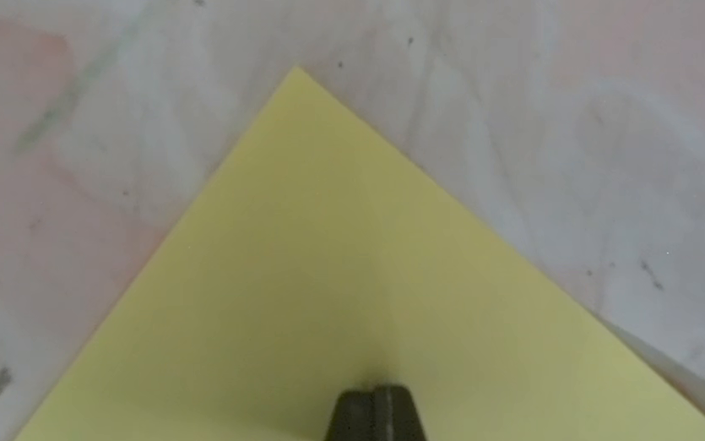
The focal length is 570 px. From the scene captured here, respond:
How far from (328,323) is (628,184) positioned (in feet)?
0.177

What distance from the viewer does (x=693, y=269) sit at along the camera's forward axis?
10.0cm

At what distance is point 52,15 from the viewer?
0.079 meters

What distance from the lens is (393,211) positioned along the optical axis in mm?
92

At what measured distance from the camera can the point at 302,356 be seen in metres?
0.098

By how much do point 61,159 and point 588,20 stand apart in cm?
8.3

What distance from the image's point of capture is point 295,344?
0.097m

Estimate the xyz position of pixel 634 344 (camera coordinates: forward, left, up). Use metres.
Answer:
(0.103, -0.049, -0.019)

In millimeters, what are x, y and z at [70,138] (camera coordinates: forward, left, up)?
(85, 41, 12)

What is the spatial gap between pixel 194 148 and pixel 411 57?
3.5cm

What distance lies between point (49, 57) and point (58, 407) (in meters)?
0.051

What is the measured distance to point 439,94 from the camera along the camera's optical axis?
87 mm

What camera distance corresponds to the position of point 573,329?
0.101 meters

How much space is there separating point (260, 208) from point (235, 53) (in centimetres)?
2.3

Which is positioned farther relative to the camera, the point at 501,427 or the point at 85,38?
the point at 501,427

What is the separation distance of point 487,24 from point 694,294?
5.8 cm

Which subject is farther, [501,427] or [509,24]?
[501,427]

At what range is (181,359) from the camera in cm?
9.6

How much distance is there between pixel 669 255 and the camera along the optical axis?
0.325 ft

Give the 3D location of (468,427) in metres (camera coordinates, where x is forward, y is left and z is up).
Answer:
(0.105, -0.020, -0.032)
